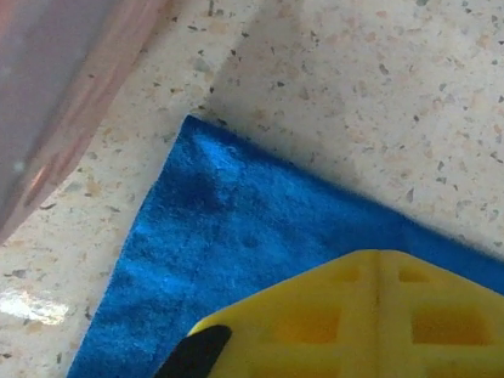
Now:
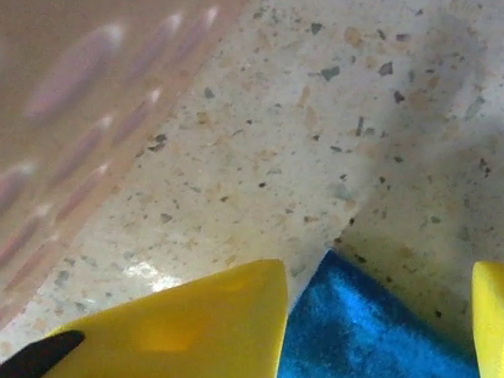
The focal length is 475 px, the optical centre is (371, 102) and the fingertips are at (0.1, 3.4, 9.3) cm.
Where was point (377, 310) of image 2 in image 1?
[236, 151]
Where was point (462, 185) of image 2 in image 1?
[298, 53]
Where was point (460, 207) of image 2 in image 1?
[299, 72]
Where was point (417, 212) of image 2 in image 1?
[265, 78]
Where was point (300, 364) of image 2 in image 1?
[176, 210]
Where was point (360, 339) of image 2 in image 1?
[225, 180]
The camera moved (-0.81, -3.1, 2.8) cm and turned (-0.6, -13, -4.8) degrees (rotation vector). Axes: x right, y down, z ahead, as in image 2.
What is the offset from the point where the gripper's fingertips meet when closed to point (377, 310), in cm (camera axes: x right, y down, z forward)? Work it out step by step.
In image 1: (236, 151)
Lens distortion: small
Without the rotation = (236, 151) rotated by (0.6, 13, 4.8) degrees = (344, 138)
Disparity in y = 138 - 310 = -172 px
Pixels from centre = 138 - 102 = 36 px
Depth = (focal length × move down - pixels from centre × move ahead) / disparity = (475 × (-3.1) - 36 × 2.8) / (-172) = (-1472.5 - 100.8) / (-172) = -1573.3 / (-172) = 9.1 cm
Right of the camera = (x - centre x) × depth / focal length = (377 - 371) × 9.1 / 475 = 0.1 cm
Down from the camera = (y - centre y) × depth / focal length = (310 - 102) × 9.1 / 475 = 4.0 cm
Offset = (right, down, depth) - fingertips = (0.1, 4.0, 9.1) - (0.1, 3.4, 9.3) = (0.0, 0.6, -0.2) cm
If I closed now, would that point be between the fingertips? yes
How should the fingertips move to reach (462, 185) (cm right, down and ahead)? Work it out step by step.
In image 1: (298, 53)
Lens distortion: small
Without the rotation = (298, 53) rotated by (0.6, 13, 4.8) degrees = (411, 47)
Disparity in y = 47 - 185 = -138 px
Pixels from centre = 47 - 102 = -55 px
Depth = (focal length × move down - pixels from centre × move ahead) / disparity = (475 × (-3.1) - (-55) × 2.8) / (-138) = (-1472.5 - (-154)) / (-138) = -1318.5 / (-138) = 9.6 cm
Right of the camera = (x - centre x) × depth / focal length = (462 - 371) × 9.6 / 475 = 1.8 cm
Down from the camera = (y - centre y) × depth / focal length = (185 - 102) × 9.6 / 475 = 1.7 cm
Offset = (right, down, depth) - fingertips = (1.8, 1.7, 9.6) - (0.1, 3.4, 9.3) = (1.7, -1.7, 0.3) cm
If I closed now, would that point be between the fingertips? maybe
